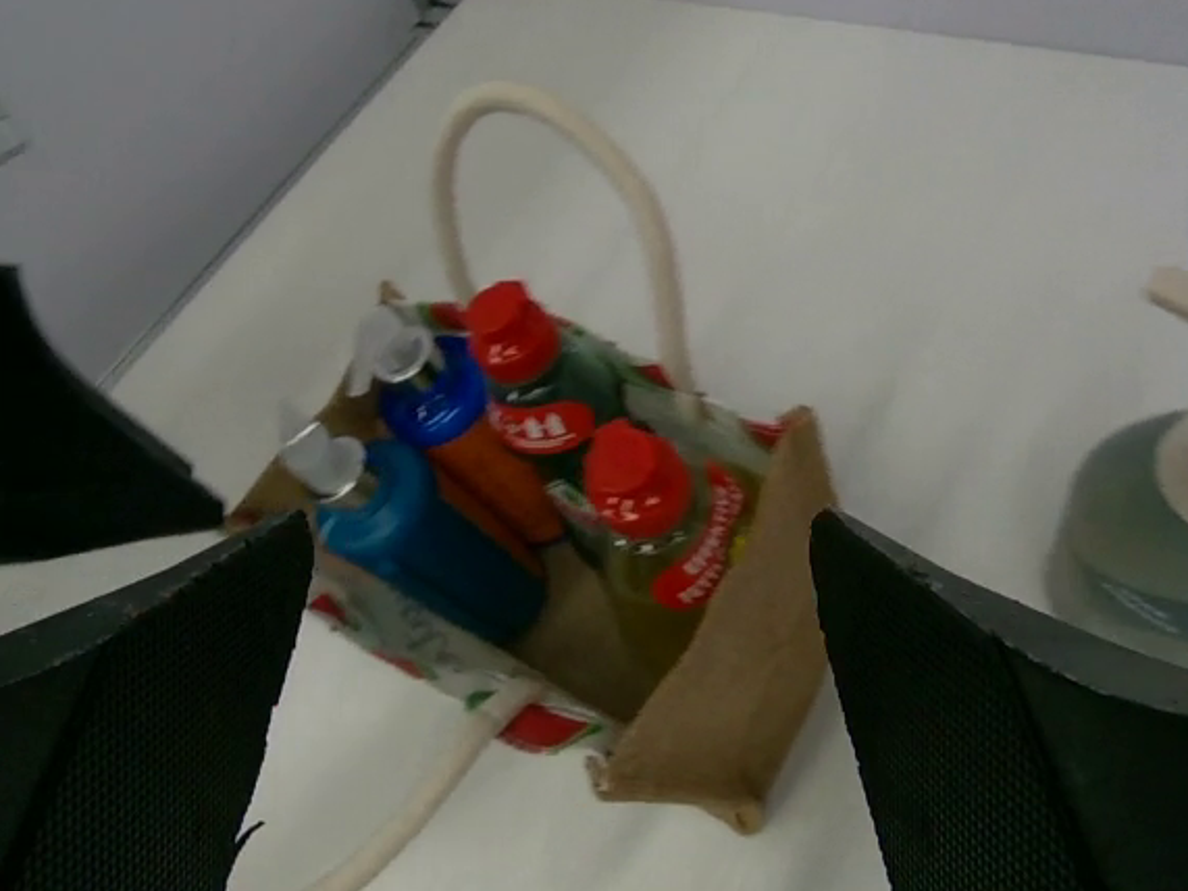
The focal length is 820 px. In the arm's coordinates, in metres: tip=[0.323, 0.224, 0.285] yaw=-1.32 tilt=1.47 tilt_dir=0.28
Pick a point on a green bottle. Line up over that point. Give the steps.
Green bottle: pixel (1149, 550)
Going straight down, the gripper lands at: (751, 758)
Offset right in the picture ≈ 0.139 m
Offset up in the picture ≈ 0.036 m
Picture right, in the arm's axes = (cos(yaw), sin(yaw)) = (cos(-1.32), sin(-1.32)) = (0.248, -0.969)
Picture up, in the arm's axes = (-sin(yaw), cos(yaw)) = (0.969, 0.248)
Move = offset right × picture right + offset up × picture up = 0.139 × (0.248, -0.969) + 0.036 × (0.969, 0.248) = (0.069, -0.126) m
Target = tip + move = (0.323, 0.224) + (0.069, -0.126) = (0.392, 0.098) m
Distance to move = √(0.069² + (-0.126)²) = 0.144 m
Lined up to begin with (within 0.02 m)? 0.144 ≥ 0.02, so no
